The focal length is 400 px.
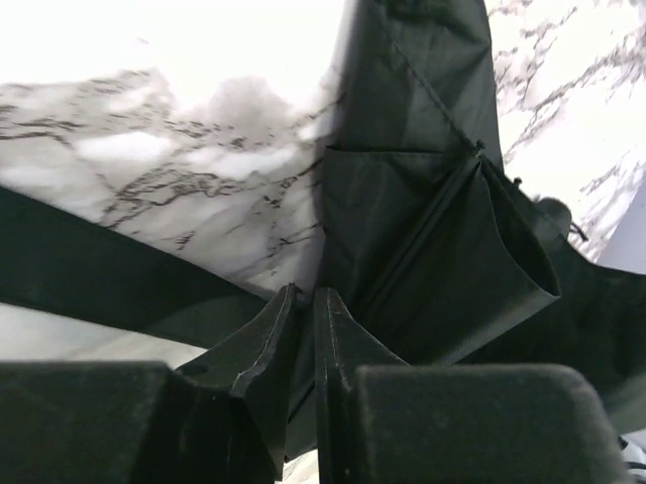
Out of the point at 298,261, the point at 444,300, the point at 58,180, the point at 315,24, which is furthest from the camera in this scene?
the point at 298,261

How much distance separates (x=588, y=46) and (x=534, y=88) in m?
0.055

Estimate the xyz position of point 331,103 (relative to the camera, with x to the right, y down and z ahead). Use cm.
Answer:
(0.2, -5.0, 13.8)

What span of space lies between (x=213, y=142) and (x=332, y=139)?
0.047m

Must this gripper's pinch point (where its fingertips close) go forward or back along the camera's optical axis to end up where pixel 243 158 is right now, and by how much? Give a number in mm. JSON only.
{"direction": "back", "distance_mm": 22}

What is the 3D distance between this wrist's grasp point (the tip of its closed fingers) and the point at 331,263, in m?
0.022

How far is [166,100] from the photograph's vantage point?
103mm

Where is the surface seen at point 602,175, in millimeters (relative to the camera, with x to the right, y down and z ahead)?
(280, -72, 396)

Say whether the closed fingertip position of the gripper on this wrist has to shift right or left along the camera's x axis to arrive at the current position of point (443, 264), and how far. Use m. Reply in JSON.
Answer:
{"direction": "right", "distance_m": 0.048}

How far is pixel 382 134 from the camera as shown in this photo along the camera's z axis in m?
0.137

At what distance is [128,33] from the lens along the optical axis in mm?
91

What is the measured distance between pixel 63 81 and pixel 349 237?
0.099 meters

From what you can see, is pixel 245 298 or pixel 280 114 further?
pixel 245 298

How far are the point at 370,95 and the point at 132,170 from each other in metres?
0.079

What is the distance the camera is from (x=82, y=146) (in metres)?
0.097

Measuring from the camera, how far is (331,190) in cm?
15.0

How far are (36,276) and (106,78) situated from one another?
0.181 feet

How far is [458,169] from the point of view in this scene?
0.136m

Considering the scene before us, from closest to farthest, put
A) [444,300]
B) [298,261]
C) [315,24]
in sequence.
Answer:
1. [315,24]
2. [444,300]
3. [298,261]

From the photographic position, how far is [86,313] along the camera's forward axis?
11.8 centimetres

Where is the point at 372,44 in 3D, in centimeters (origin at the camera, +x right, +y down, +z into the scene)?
(1.5, -6.6, 12.8)

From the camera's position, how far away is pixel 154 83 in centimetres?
10.0

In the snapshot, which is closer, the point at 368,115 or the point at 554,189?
the point at 368,115

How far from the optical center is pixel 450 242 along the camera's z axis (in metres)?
0.139

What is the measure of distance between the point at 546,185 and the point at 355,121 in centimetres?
23.8

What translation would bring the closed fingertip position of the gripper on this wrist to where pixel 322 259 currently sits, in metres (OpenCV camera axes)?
(0.005, -0.013, 0.025)

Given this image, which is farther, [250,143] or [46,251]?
[250,143]
